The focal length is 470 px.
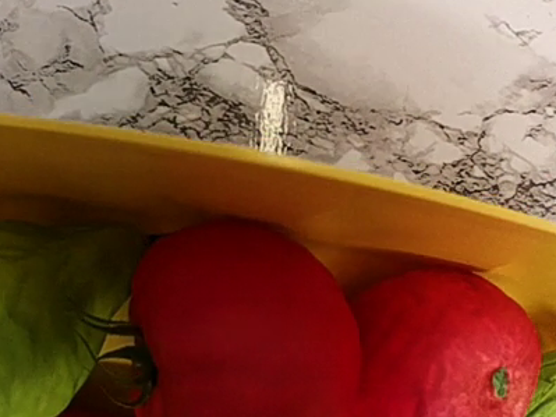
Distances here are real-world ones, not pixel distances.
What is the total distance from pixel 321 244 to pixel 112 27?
0.12 meters

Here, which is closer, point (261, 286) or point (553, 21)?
point (261, 286)

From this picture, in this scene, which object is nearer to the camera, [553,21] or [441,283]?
[441,283]

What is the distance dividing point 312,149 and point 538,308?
12.5 cm

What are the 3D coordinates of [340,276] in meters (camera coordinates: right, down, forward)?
(0.023, 0.024, 0.167)

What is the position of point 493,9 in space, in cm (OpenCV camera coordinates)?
(11.3, -10.1, 21.0)

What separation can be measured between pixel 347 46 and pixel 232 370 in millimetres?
145

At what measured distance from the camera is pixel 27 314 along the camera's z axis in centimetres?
10.9

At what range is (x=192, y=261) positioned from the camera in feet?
0.39

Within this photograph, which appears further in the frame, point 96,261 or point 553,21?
point 553,21

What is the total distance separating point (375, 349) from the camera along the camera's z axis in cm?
13.7

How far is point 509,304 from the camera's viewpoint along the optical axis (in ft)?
0.45

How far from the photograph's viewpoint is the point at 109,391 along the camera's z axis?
0.17 metres

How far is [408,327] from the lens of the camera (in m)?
0.14

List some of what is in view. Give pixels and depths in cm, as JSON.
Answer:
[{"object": "red round fruit", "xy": [243, 346], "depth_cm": 10.7}]

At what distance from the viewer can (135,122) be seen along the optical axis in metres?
0.18

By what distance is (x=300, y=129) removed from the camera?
18.9 cm

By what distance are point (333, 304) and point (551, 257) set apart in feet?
0.19
